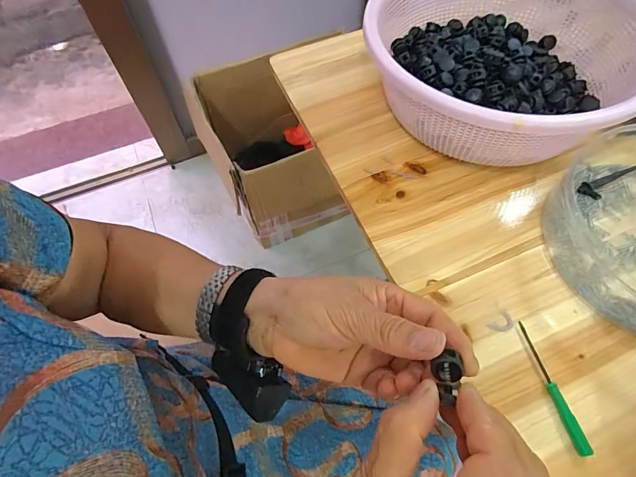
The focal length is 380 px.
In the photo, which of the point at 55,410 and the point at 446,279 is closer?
the point at 55,410

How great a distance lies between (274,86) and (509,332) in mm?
1024

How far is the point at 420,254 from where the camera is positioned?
0.36 metres

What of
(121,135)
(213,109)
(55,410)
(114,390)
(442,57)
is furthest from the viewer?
(121,135)

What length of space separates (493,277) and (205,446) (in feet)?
0.99

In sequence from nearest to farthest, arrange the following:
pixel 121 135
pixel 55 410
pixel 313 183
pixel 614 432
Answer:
pixel 55 410 → pixel 614 432 → pixel 313 183 → pixel 121 135

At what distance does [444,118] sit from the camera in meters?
0.34

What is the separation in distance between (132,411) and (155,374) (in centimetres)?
11.9

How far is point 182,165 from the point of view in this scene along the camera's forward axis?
56.56 inches

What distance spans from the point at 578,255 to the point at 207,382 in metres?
0.39

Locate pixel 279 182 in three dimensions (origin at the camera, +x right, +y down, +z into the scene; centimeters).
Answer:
(-9.9, -14.4, 97.0)

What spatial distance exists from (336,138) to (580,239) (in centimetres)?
26.6

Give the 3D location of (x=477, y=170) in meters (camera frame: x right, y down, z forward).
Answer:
(0.170, -0.072, 0.403)

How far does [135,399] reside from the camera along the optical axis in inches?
9.63

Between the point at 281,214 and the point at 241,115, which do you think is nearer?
the point at 281,214

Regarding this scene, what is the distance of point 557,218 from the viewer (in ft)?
1.20

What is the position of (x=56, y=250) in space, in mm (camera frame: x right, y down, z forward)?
(-172, 8, 249)

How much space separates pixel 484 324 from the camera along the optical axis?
12.58 inches

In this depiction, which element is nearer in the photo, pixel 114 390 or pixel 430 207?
pixel 114 390

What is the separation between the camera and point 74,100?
66.13 inches

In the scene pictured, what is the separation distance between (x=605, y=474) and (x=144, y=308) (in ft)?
1.21

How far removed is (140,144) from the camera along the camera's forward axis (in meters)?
1.49

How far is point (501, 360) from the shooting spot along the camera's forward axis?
304mm
